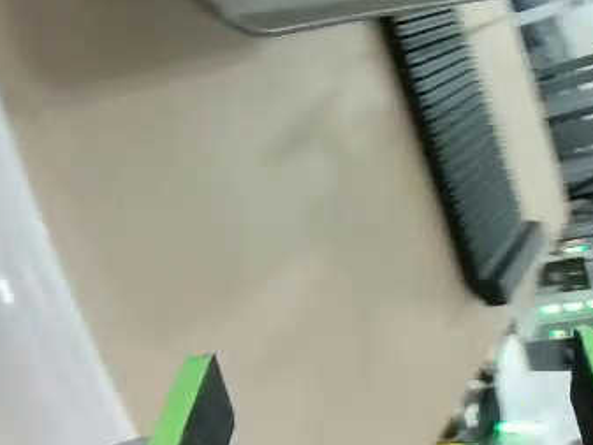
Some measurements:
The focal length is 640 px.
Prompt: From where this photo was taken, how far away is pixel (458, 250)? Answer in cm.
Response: It's about 69.9 cm away.

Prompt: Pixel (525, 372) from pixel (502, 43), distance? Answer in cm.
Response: 54.5 cm

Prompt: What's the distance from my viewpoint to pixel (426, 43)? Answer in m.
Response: Around 0.682 m.

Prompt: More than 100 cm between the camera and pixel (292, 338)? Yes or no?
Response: No.

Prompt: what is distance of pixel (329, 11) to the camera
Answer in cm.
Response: I'd estimate 38.9 cm.

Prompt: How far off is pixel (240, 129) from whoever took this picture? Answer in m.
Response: Approximately 0.474 m.

